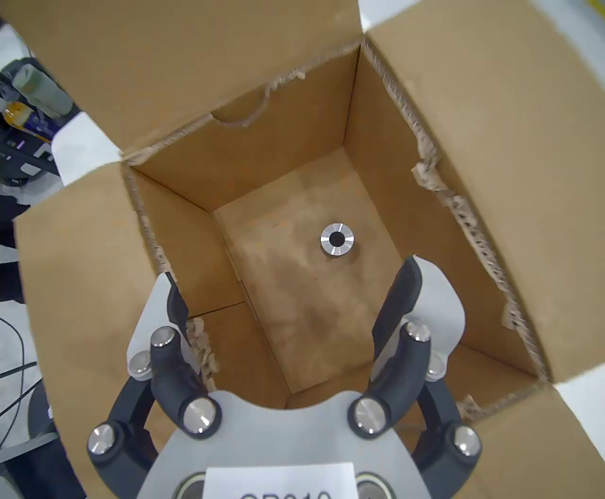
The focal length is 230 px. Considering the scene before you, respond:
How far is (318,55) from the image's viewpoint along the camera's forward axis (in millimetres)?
181

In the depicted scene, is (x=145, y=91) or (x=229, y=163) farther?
(x=229, y=163)

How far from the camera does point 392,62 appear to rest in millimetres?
171

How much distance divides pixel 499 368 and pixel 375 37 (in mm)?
290

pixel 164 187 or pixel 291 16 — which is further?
pixel 164 187

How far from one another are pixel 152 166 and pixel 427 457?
26.2 centimetres

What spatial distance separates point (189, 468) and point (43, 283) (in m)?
0.23

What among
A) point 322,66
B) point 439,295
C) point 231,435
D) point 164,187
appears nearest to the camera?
point 231,435

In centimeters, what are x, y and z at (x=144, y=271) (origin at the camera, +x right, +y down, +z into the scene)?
(-11.7, 1.9, 17.5)

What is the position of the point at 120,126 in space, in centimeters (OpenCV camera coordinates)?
(-14.0, -9.6, 17.5)

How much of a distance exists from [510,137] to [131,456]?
10.06 inches

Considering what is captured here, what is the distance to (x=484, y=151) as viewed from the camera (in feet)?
0.51

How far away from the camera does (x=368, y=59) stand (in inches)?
7.05

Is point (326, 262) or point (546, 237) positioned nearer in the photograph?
point (546, 237)

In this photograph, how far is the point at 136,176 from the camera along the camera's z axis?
0.20 metres

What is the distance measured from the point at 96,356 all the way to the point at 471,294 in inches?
11.95

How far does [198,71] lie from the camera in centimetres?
16.6

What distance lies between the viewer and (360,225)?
316 millimetres

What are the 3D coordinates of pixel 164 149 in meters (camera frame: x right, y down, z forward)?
(-0.116, -0.086, 0.196)

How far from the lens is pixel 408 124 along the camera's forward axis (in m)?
0.17

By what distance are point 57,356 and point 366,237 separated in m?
0.33

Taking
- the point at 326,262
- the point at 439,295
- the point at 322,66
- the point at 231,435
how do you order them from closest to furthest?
the point at 231,435 < the point at 439,295 < the point at 322,66 < the point at 326,262

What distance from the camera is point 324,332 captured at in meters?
0.31
